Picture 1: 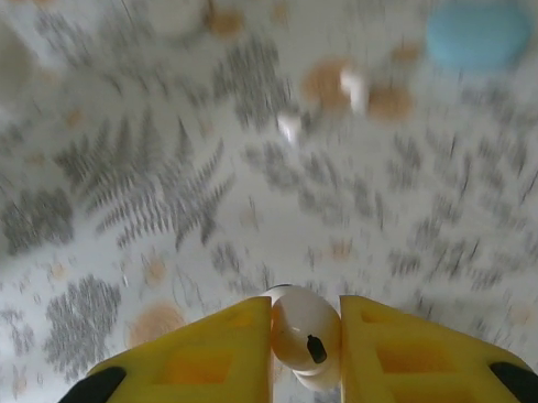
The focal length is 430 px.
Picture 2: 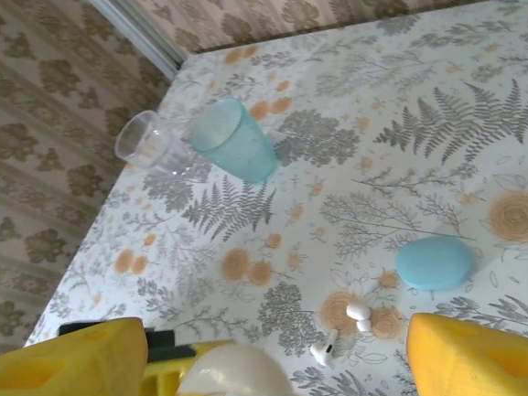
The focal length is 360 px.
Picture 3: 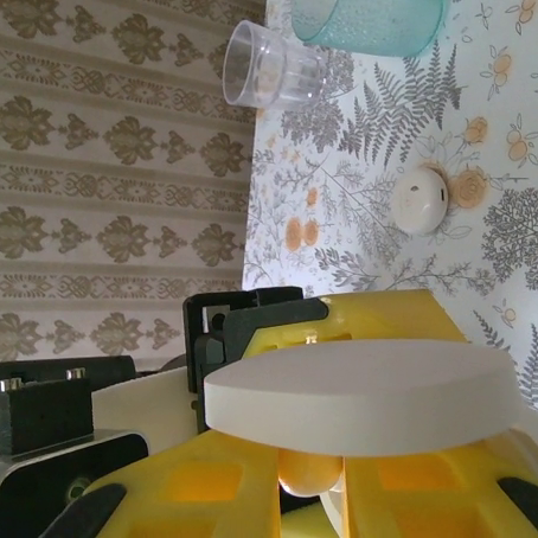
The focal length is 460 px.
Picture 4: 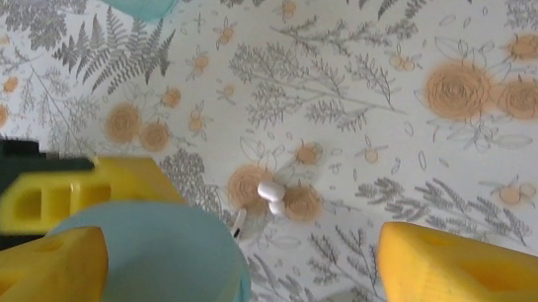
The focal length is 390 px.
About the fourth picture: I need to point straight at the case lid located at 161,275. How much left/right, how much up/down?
Left 20 mm, down 8 mm
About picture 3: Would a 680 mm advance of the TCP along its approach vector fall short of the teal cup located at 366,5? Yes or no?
No
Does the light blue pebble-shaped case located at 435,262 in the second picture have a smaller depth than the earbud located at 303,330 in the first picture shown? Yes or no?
No
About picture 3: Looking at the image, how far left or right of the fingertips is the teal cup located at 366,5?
Right 42 mm
